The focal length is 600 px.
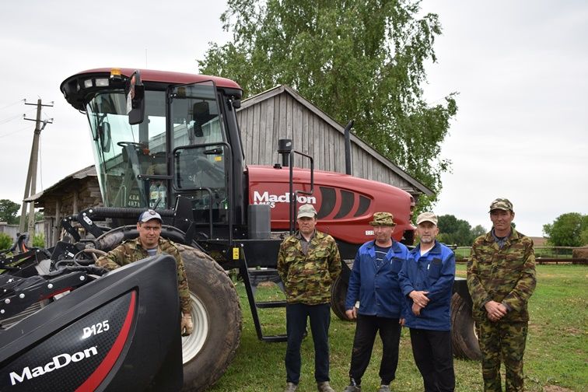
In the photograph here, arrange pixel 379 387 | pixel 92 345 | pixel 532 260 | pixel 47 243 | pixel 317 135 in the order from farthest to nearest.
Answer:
pixel 47 243 → pixel 317 135 → pixel 379 387 → pixel 532 260 → pixel 92 345

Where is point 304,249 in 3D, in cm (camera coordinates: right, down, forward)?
(9, 48, 536)

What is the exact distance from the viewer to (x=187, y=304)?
4.47m

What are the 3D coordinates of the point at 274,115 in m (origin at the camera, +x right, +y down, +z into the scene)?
(-0.50, -2.11, 15.72)

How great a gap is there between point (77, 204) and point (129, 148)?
10.1 meters

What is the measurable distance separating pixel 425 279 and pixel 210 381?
2.03 meters

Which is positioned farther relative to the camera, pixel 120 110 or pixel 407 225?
pixel 407 225

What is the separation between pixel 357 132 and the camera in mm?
24312

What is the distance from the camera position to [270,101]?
15.7 meters

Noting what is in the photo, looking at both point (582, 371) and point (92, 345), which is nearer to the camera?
point (92, 345)

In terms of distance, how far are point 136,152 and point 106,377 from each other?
3.02 m

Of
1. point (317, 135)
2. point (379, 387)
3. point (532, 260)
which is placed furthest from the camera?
point (317, 135)

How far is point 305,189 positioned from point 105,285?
3881mm

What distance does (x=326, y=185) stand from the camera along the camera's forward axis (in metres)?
7.31

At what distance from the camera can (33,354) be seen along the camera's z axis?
3.27 m

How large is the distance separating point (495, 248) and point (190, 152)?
305 cm

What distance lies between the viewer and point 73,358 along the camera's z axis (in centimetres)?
330

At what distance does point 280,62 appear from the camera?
80.7 feet

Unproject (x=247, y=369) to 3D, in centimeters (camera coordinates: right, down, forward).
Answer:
(-48, 181, 626)

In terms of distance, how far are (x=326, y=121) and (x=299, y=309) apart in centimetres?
1142

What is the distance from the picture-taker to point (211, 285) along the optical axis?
5297 millimetres

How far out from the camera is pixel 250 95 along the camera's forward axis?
24766 mm

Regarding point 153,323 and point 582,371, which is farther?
point 582,371
